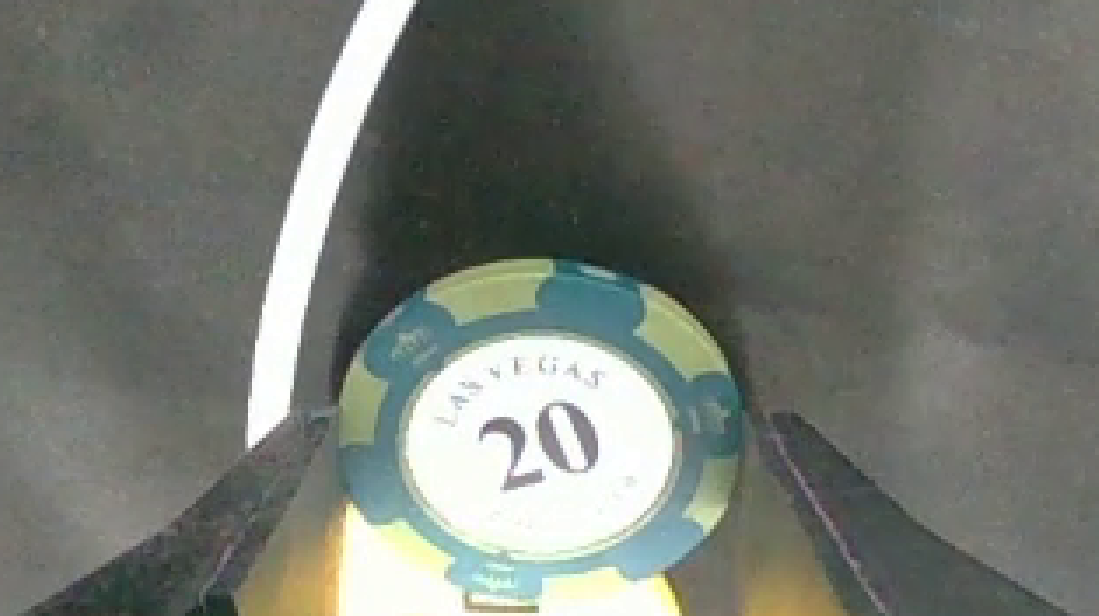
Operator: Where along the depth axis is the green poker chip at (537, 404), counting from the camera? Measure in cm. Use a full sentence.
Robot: The range from the camera to the green poker chip at (537, 404) is 14.1 centimeters.
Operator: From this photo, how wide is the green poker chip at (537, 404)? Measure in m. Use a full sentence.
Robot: Side to side, the width of the green poker chip at (537, 404) is about 0.038 meters.
